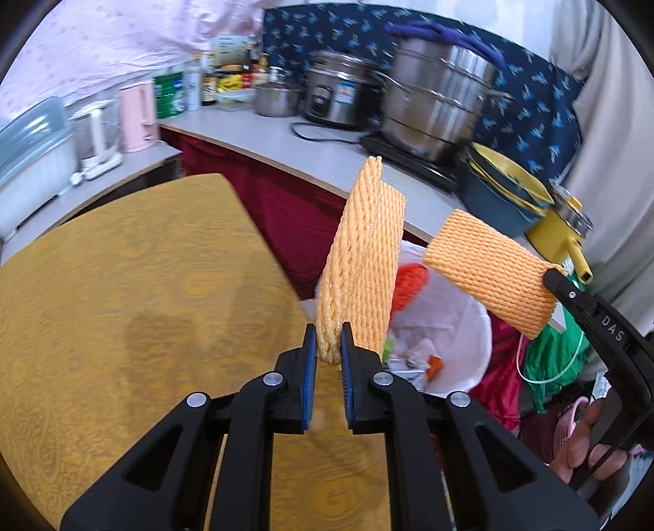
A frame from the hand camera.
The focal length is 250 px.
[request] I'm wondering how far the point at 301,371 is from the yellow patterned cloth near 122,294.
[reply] 32.2 centimetres
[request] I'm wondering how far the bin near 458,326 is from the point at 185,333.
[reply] 40.0 centimetres
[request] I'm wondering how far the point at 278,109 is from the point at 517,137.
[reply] 82.2 centimetres
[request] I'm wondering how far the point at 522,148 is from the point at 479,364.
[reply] 72.9 centimetres
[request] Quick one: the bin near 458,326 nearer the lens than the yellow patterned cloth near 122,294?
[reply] no
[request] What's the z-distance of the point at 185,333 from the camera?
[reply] 24.8 centimetres
